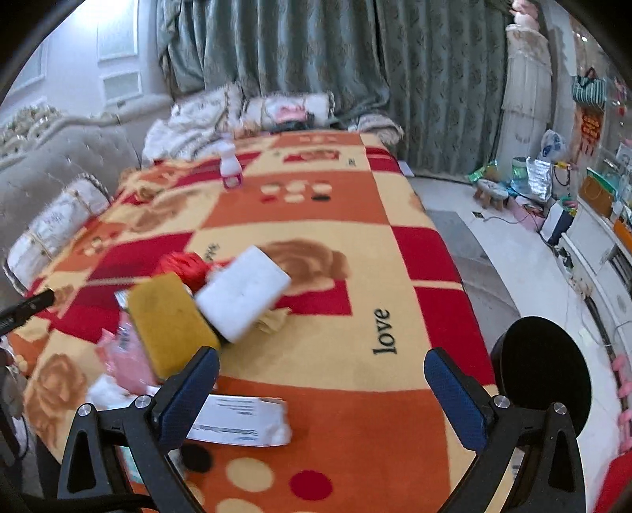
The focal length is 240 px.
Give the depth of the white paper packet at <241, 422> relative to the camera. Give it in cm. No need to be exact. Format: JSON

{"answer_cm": 16}

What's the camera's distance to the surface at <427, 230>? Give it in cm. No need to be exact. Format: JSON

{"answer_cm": 37}

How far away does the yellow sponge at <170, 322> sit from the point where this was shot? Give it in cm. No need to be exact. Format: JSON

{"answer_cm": 19}

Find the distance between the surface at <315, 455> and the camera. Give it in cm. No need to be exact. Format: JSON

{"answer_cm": 16}

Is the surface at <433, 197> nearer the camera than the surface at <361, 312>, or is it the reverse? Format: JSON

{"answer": "surface at <361, 312>"}

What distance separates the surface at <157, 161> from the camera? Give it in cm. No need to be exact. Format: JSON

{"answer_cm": 106}

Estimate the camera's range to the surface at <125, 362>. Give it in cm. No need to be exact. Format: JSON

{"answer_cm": 17}

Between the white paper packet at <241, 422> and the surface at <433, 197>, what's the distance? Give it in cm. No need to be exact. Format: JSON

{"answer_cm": 175}

